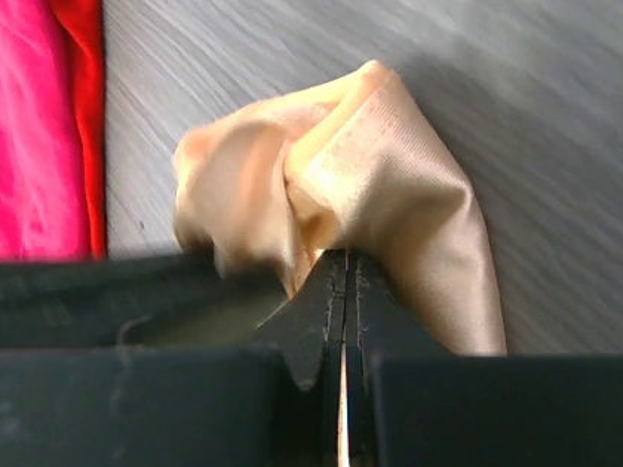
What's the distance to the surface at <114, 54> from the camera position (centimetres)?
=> ~27.0cm
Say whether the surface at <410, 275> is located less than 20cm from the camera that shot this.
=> Yes
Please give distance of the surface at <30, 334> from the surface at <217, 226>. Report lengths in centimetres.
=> ~4.4cm
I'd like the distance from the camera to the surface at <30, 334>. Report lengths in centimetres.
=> ~9.8cm
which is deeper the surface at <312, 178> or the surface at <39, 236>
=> The surface at <39, 236>
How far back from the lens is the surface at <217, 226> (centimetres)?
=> ~13.0cm
